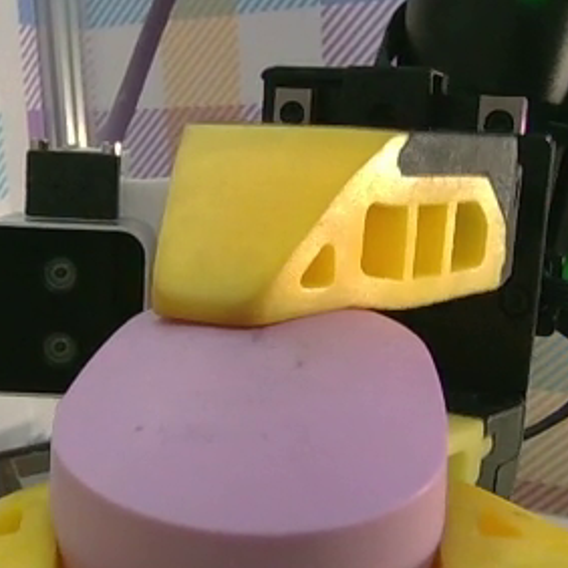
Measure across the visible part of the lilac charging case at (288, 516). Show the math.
Actual size: about 3.5 cm
Edge pixels: (53, 516), (446, 516)
Apparent size = 446 - 53 = 393 px
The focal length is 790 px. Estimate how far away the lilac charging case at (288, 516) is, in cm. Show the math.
Distance from the camera = focal length * actual size / apparent size = 790 * 3.5 / 393 = 7.0 cm
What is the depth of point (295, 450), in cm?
7.0
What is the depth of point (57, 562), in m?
0.07
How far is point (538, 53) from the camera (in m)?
0.21
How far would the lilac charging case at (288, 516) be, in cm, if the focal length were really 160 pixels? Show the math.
Distance from the camera = focal length * actual size / apparent size = 160 * 3.5 / 393 = 1.4 cm
